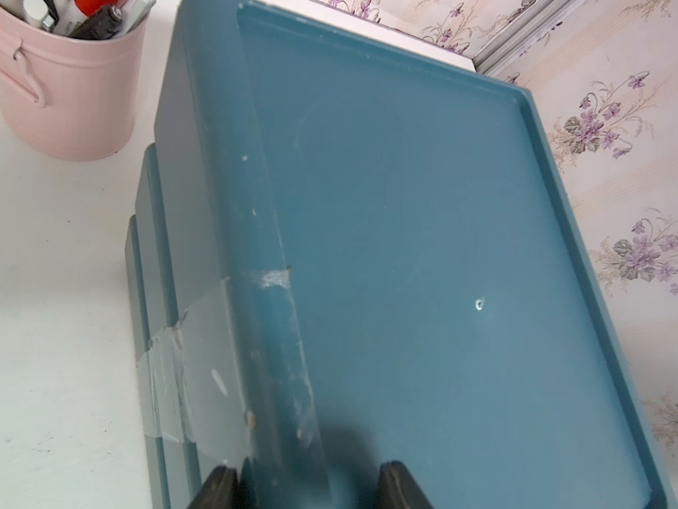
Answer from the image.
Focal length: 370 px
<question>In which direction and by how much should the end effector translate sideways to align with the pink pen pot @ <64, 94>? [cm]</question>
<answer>About 15.1 cm left.</answer>
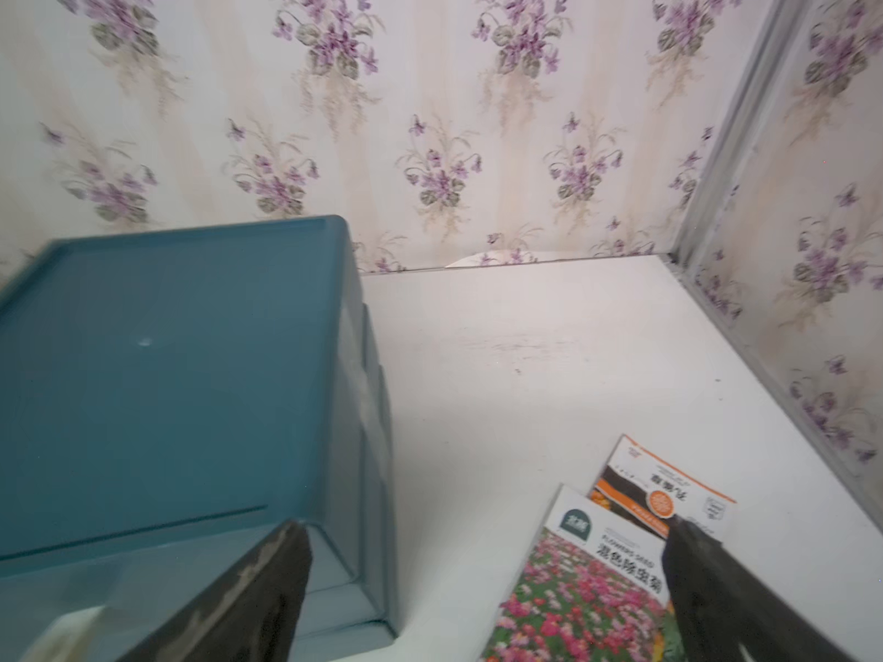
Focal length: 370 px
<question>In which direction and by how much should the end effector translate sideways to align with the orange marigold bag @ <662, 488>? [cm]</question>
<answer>About 18.3 cm right.</answer>
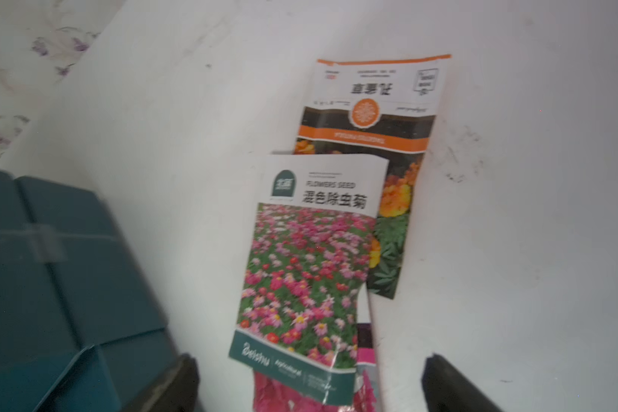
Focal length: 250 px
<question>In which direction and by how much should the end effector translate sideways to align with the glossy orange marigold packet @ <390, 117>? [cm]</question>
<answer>About 6.9 cm right.</answer>
